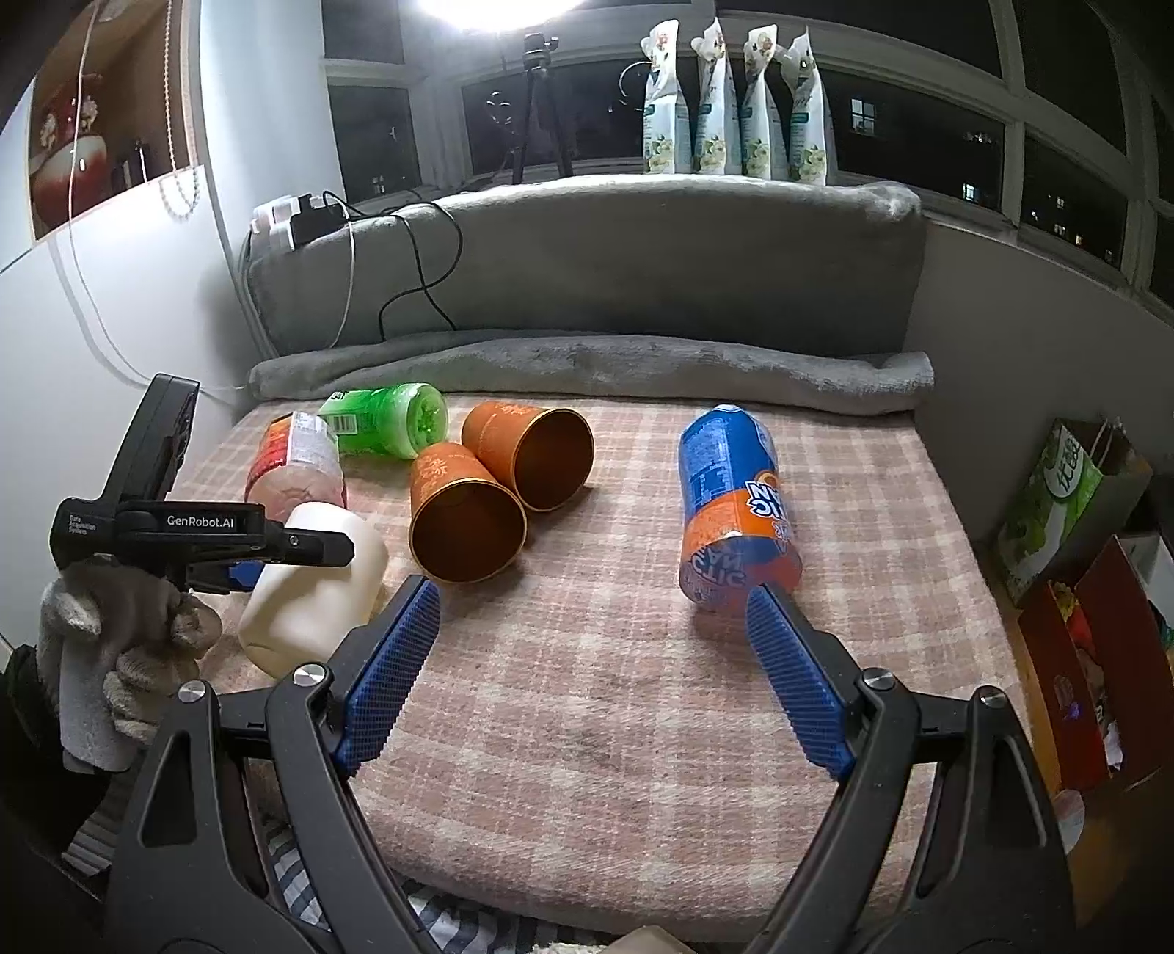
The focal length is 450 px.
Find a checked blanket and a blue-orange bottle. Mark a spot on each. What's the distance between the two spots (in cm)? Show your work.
Checked blanket: at (624, 698), depth ≈ 19.8 cm
Blue-orange bottle: at (734, 507), depth ≈ 21.0 cm
Difference across the image ≈ 10.7 cm
Depth difference = 21.0 - 19.8 = 1.2 cm
Total distance = √(difference across the image² + depth difference²) = √(10.7² + 1.2²) = 10.8 cm
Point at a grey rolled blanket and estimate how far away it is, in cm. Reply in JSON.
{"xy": [588, 368], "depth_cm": 40.6}
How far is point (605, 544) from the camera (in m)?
0.282
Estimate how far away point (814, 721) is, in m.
0.071
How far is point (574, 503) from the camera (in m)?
0.313
